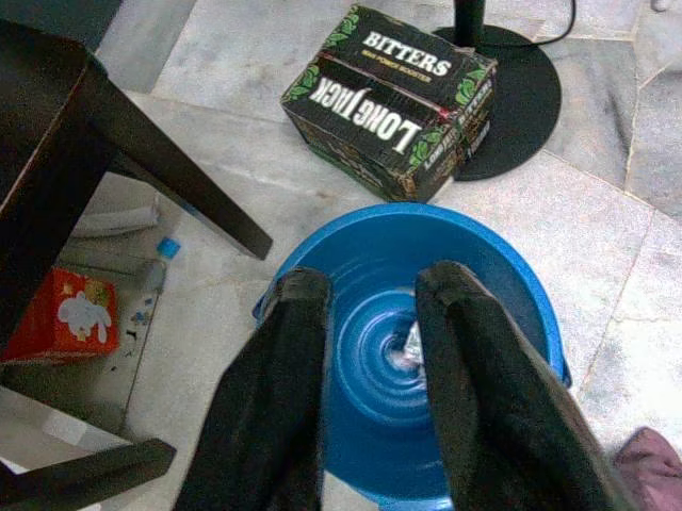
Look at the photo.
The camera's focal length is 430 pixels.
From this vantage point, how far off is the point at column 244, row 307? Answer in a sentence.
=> The camera sees the point at column 244, row 307 at a depth of 67cm.
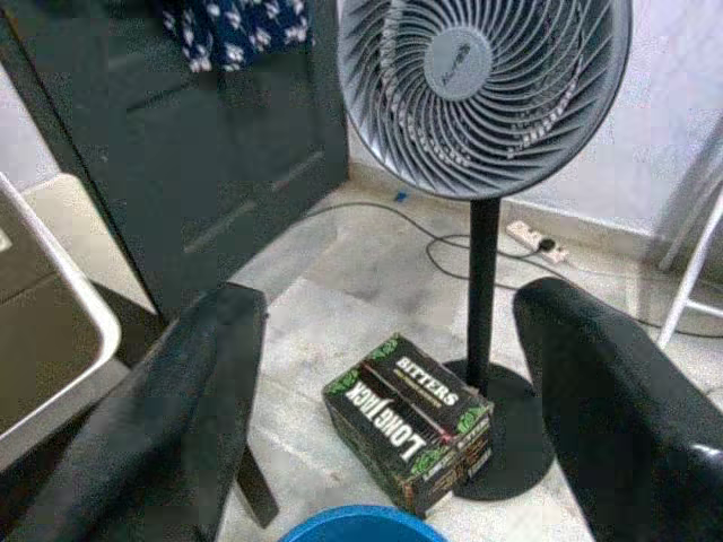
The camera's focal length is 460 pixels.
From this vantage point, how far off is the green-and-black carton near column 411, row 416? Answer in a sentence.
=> The camera sees the green-and-black carton near column 411, row 416 at a depth of 71cm.
